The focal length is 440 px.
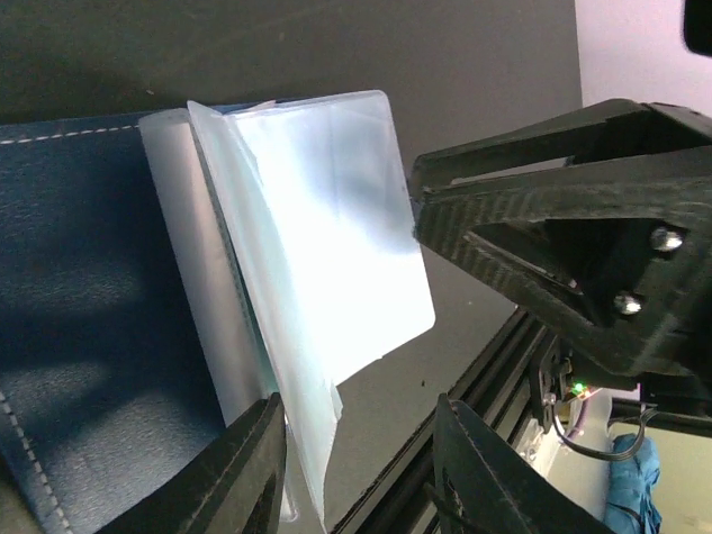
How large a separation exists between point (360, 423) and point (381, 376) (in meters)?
0.023

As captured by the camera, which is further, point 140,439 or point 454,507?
point 140,439

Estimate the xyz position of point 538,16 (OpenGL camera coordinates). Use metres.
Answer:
(0.173, 0.238, -0.416)

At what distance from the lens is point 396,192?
0.169 meters

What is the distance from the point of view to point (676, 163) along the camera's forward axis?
109 millimetres

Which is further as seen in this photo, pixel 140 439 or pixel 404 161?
pixel 404 161

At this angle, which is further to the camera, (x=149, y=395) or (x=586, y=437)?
(x=586, y=437)

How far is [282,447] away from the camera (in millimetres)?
94

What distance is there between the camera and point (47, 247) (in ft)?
0.311

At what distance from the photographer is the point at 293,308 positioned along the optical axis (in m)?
0.114

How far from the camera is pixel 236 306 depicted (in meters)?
0.106

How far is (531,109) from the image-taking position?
0.392 metres

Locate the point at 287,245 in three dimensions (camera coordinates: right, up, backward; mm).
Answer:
(-21, 7, -136)

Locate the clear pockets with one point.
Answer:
(323, 222)

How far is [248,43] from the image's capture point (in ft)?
0.463

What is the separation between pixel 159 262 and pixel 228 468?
0.227 ft

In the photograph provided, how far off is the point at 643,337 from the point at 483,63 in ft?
0.782

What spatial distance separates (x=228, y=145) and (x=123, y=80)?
34 millimetres
